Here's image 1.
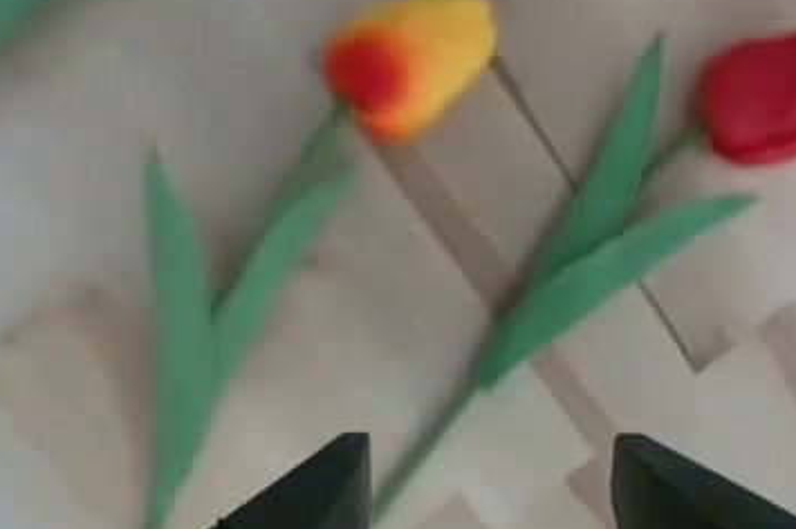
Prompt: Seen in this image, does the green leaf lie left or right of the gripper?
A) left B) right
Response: B

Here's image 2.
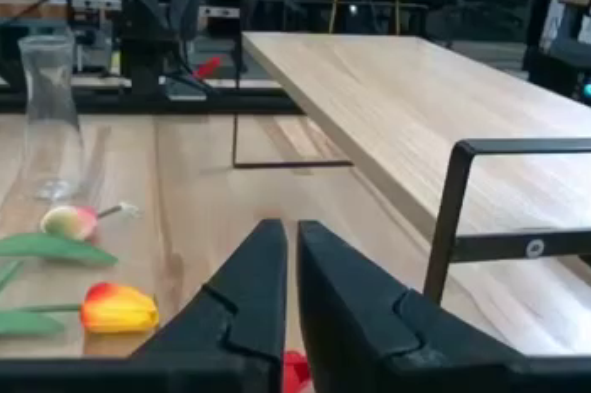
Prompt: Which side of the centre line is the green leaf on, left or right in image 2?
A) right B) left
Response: B

